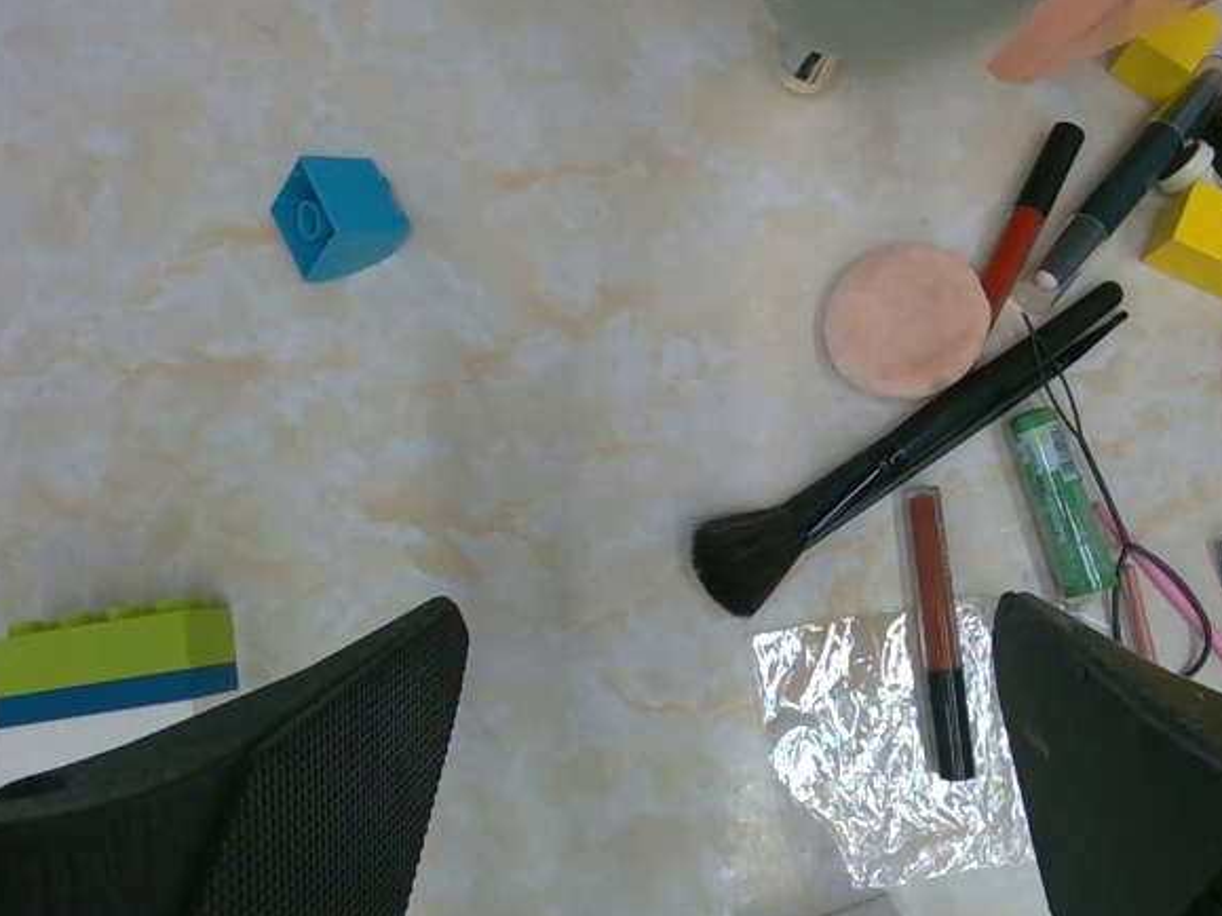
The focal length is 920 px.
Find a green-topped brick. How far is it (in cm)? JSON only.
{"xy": [77, 651], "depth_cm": 29.1}
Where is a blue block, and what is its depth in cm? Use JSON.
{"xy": [342, 224], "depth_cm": 31.0}
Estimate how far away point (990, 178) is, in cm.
35.1
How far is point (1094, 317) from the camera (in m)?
0.34
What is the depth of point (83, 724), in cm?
28.9
